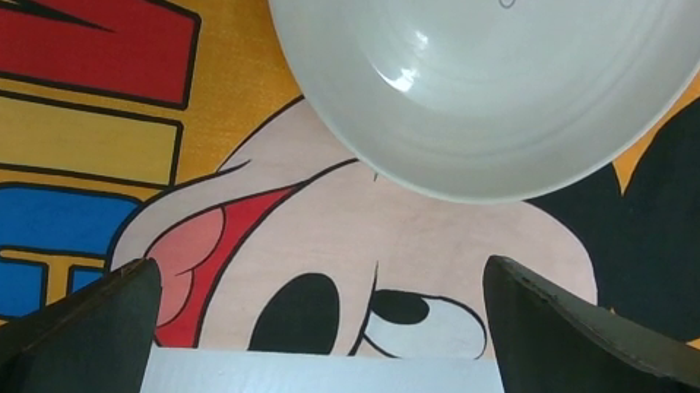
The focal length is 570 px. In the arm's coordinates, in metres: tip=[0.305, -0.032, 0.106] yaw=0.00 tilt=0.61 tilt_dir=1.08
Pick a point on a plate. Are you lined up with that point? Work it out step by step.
Plate: at (491, 15)
Going straight down, the gripper lands at: (253, 177)
Gap right in the picture ≈ 0.097 m
Gap up in the picture ≈ 0.061 m
Picture right, in the arm's axes = (cos(yaw), sin(yaw)) = (cos(0.00), sin(0.00)) = (1.000, 0.000)
Picture up, in the arm's axes = (-sin(yaw), cos(yaw)) = (0.000, 1.000)
Move = gap right · picture right + gap up · picture up = 0.097 · (1.000, 0.000) + 0.061 · (0.000, 1.000) = (0.097, 0.061) m
New position = tip + move = (0.305, -0.032) + (0.097, 0.061) = (0.402, 0.029) m
Length of the move = √(0.097² + 0.061²) = 0.115 m
Lined up (within 0.02 m)? 0.115 ≥ 0.02, so no
